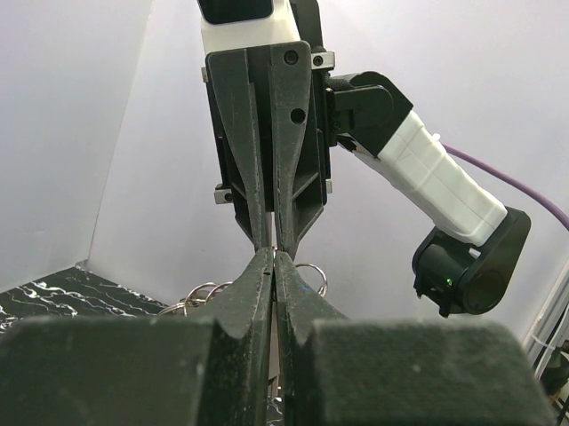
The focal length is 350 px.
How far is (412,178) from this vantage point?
1.126ft

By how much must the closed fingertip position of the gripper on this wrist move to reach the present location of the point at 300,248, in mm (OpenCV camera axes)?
(54, 55, 642)

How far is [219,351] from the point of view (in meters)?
0.04

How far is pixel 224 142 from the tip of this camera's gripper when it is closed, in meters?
0.10

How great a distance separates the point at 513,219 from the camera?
1.252 ft

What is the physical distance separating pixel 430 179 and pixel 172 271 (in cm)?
68.4

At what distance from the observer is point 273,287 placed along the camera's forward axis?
0.341ft

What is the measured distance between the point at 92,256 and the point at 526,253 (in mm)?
1025

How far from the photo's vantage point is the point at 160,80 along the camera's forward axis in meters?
0.80

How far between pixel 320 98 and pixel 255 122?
0.180 feet

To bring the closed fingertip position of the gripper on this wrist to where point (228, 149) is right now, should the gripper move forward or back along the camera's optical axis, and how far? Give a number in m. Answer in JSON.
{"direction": "forward", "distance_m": 0.065}

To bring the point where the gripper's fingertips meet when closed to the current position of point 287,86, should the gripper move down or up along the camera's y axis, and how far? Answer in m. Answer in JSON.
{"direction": "up", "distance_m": 0.087}

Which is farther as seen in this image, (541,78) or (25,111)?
(541,78)

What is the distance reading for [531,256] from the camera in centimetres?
70.9

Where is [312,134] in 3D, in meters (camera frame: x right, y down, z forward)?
(0.020, -0.048, 0.207)

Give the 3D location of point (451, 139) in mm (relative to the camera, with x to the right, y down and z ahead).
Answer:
(350, -154, 699)

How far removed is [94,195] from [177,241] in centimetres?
23.4

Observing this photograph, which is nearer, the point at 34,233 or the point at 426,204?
the point at 426,204

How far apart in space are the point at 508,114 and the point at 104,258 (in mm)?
986

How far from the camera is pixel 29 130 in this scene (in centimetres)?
62.6

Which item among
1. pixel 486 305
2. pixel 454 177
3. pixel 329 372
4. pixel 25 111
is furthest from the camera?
pixel 25 111

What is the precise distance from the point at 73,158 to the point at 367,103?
2.264ft

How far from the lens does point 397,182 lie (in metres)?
0.35

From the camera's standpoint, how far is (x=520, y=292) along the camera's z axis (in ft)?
2.37

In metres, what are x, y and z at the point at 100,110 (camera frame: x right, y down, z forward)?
(-0.392, -0.233, 0.764)

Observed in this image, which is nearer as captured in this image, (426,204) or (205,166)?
(426,204)

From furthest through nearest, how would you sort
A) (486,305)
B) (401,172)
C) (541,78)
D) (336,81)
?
(541,78), (486,305), (401,172), (336,81)
